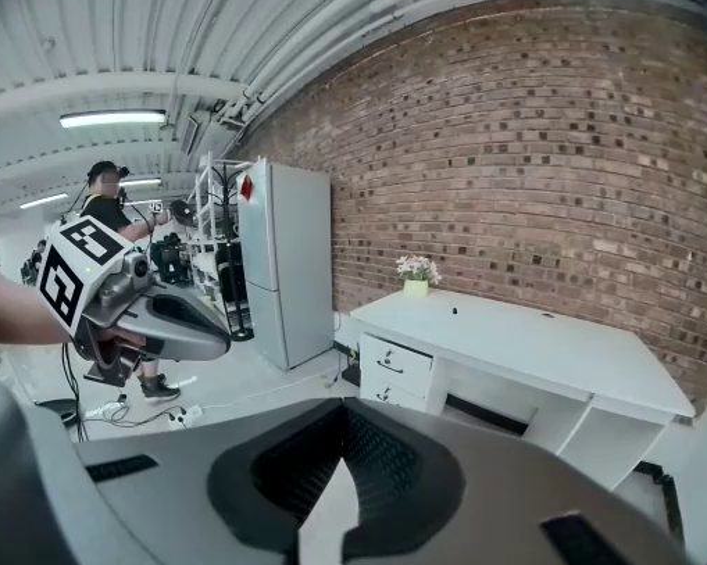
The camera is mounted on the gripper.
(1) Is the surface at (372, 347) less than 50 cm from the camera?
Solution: No
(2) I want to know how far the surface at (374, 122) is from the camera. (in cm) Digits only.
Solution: 131.8
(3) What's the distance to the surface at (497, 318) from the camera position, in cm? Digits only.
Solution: 78.9
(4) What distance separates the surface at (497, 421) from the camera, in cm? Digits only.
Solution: 100.0
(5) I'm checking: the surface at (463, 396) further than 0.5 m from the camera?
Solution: Yes
